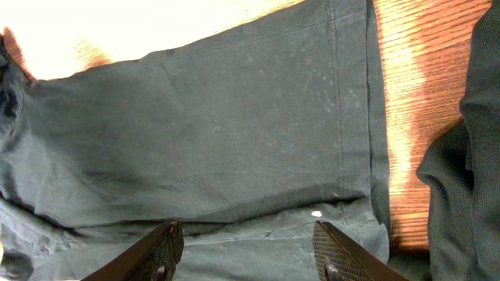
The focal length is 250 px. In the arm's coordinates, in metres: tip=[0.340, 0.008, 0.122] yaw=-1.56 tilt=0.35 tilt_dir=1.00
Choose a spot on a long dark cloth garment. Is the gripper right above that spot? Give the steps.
Long dark cloth garment: pixel (217, 135)
Where the gripper would land: (293, 145)
Error right in the picture ≈ -0.071 m
Error up in the picture ≈ 0.003 m
Picture right, in the arm's axes = (cos(yaw), sin(yaw)) = (cos(-1.56), sin(-1.56)) = (0.011, -1.000)
Picture up, in the arm's axes = (-sin(yaw), cos(yaw)) = (1.000, 0.011)
Move = error right × picture right + error up × picture up = -0.071 × (0.011, -1.000) + 0.003 × (1.000, 0.011) = (0.002, 0.071) m
Goal = tip + move = (0.340, 0.008) + (0.002, 0.071) = (0.342, 0.079) m
Distance to move = √(0.002² + 0.071²) = 0.071 m
Lined up (within 0.02 m)? 0.071 ≥ 0.02, so no
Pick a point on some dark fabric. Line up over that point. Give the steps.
Dark fabric: pixel (458, 170)
Where the gripper would land: (293, 145)
Error right in the picture ≈ 0.115 m
Error up in the picture ≈ -0.004 m
Picture right, in the arm's axes = (cos(yaw), sin(yaw)) = (cos(-1.56), sin(-1.56)) = (0.011, -1.000)
Picture up, in the arm's axes = (-sin(yaw), cos(yaw)) = (1.000, 0.011)
Move = error right × picture right + error up × picture up = 0.115 × (0.011, -1.000) + (-0.004) × (1.000, 0.011) = (-0.003, -0.115) m
Goal = tip + move = (0.340, 0.008) + (-0.003, -0.115) = (0.337, -0.107) m
Distance to move = √((-0.003)² + (-0.115)²) = 0.115 m
Lined up already (within 0.02 m)? 0.115 ≥ 0.02, so no
